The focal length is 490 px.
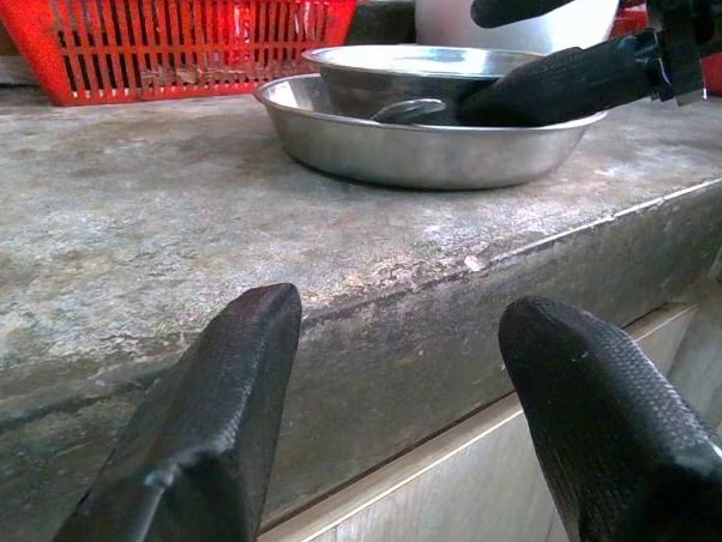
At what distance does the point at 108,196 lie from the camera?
0.681ft

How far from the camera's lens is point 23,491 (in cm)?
10.9

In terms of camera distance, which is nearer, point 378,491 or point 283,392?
point 283,392

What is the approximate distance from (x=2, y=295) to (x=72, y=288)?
0.017 m

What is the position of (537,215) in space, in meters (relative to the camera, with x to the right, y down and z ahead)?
(0.073, -0.023, 0.201)

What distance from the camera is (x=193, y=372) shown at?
68 millimetres

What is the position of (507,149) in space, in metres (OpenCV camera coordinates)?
(0.062, -0.051, 0.204)

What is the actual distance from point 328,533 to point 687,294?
0.262 m

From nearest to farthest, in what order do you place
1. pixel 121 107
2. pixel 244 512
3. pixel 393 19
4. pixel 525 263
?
pixel 244 512, pixel 525 263, pixel 121 107, pixel 393 19

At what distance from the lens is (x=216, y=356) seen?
0.233 feet

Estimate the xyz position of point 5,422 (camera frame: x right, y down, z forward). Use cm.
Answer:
(-7.3, 3.1, 10.2)

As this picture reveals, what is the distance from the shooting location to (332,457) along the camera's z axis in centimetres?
16.7

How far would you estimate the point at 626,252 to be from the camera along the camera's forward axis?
223 millimetres

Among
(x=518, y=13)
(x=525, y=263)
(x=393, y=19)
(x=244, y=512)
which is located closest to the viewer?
(x=244, y=512)

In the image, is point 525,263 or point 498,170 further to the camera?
point 498,170

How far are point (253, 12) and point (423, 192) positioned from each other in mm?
282

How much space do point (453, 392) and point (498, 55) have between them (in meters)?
0.214

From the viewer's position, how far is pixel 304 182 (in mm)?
229

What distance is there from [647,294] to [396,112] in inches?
6.70

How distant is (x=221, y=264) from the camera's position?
6.16 inches

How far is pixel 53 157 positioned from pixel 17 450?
0.201 m

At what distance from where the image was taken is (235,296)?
0.459ft

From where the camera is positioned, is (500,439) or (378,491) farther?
(500,439)
